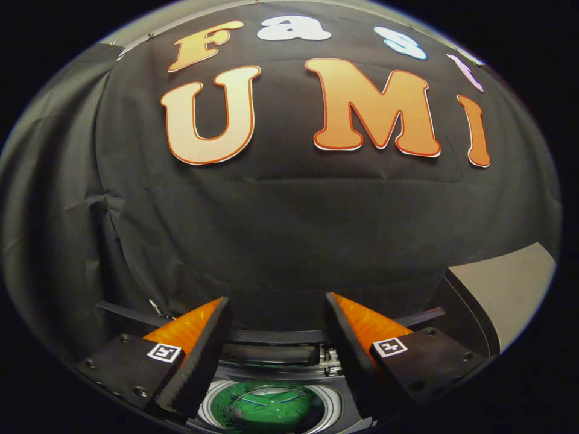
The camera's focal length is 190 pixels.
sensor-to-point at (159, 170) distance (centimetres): 51.5
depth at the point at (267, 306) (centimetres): 62.6
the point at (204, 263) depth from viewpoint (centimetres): 60.5
